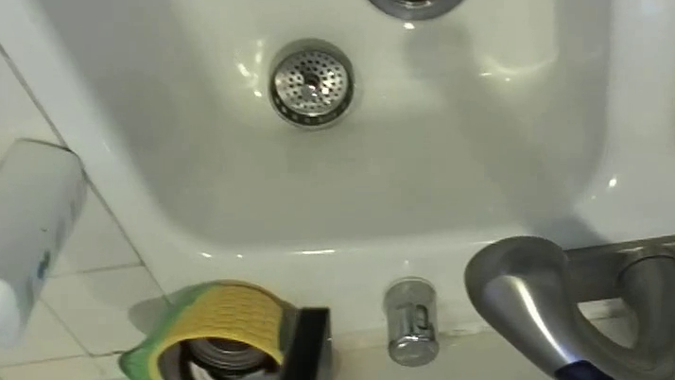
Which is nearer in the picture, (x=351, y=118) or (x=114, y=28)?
(x=114, y=28)

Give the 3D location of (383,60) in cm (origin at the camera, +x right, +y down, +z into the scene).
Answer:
(4.5, -12.3, 67.6)

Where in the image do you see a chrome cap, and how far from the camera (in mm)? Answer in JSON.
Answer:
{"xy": [410, 320], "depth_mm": 545}

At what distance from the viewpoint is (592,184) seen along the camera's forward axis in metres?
0.531

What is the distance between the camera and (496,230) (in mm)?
550

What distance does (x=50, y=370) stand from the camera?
2.290 feet

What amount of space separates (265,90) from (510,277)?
1.353 feet

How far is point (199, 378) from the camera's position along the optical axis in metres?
0.606

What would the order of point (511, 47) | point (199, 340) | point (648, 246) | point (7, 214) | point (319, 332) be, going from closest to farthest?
point (319, 332), point (7, 214), point (648, 246), point (199, 340), point (511, 47)

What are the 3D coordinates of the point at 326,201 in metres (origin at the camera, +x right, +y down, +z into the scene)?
(-0.009, 0.011, 0.615)

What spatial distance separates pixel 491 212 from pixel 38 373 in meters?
0.477

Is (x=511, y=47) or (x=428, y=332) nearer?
(x=428, y=332)

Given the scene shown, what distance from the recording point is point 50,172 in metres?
0.498

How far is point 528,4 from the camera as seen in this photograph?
630 millimetres

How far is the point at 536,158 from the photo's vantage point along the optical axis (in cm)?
59.5

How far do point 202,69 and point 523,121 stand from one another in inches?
11.79

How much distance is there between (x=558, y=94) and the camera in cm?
62.3

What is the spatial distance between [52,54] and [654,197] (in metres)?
0.441
